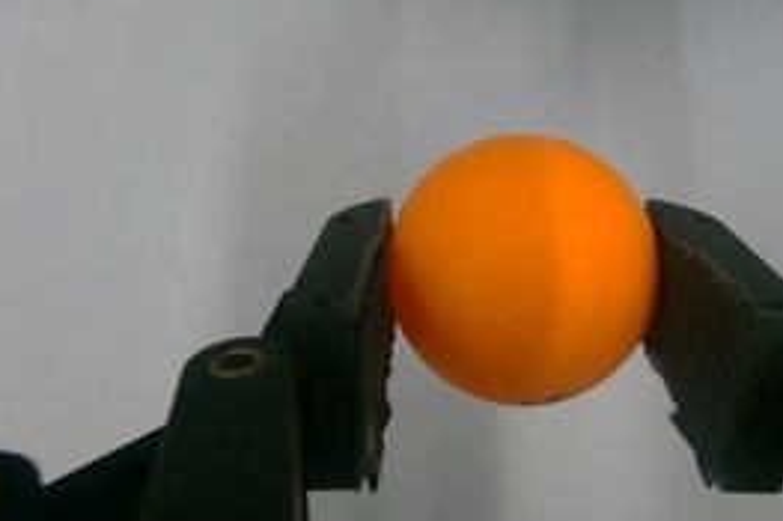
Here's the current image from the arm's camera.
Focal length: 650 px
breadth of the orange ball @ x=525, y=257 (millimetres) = 34
